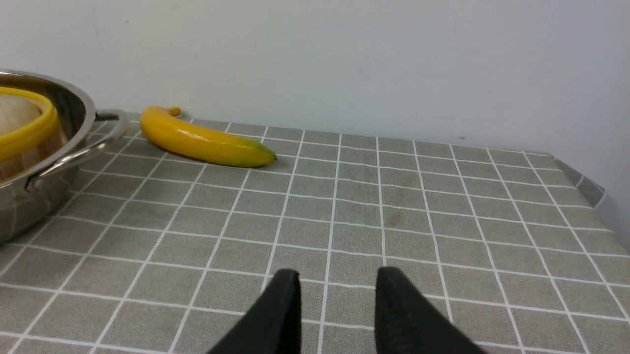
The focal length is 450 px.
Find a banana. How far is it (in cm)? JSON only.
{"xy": [195, 141], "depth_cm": 49.1}
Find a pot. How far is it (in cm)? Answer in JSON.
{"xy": [33, 192], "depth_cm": 34.9}
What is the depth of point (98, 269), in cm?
35.1
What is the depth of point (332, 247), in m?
0.395
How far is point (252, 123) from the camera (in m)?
0.607
